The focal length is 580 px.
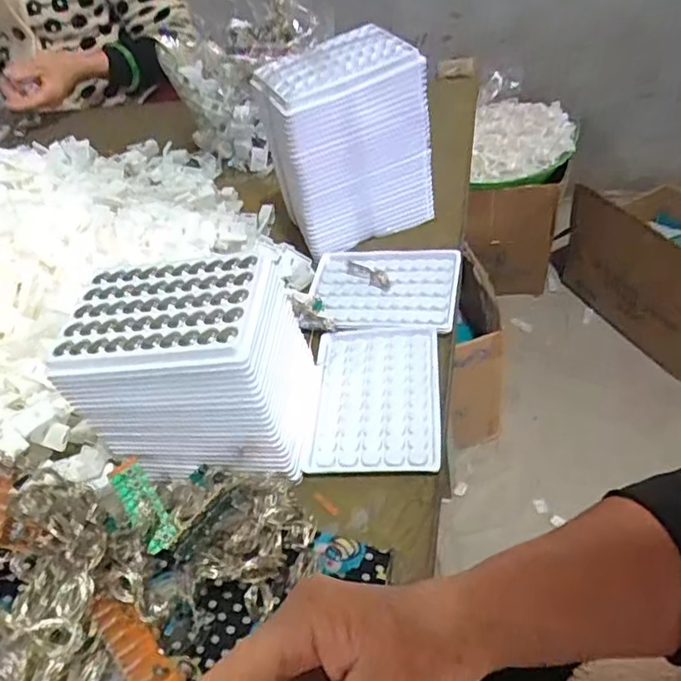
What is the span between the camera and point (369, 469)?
388 mm

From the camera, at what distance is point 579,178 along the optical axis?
1.34 meters

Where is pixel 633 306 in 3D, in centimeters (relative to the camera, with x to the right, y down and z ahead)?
(62.5, -7.2, 123.2)

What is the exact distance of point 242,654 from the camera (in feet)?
0.75

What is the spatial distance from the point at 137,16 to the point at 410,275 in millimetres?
845

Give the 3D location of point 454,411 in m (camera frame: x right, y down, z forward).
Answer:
(0.232, 0.144, 1.172)

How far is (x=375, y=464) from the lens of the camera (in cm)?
39.1

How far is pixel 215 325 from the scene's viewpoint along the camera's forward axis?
0.34 m

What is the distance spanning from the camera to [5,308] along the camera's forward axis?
0.47 m

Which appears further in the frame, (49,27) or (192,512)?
(49,27)

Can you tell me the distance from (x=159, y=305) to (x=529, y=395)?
40.90 inches

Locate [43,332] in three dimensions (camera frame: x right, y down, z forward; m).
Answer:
(-0.222, -0.006, 0.431)

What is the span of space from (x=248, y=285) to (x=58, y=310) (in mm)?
180

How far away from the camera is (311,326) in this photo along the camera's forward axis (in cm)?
49.1

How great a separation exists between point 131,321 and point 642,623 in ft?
1.06

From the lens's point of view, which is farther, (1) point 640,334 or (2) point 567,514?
(1) point 640,334

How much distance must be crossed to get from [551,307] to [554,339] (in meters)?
0.11

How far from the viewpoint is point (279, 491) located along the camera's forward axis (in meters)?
0.37

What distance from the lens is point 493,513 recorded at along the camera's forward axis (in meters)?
1.10

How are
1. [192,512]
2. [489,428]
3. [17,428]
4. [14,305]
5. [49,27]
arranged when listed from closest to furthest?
[192,512], [17,428], [14,305], [49,27], [489,428]

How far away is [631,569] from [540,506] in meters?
0.86

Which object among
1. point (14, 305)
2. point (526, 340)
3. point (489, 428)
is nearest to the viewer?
point (14, 305)

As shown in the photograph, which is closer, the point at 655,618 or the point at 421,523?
the point at 655,618
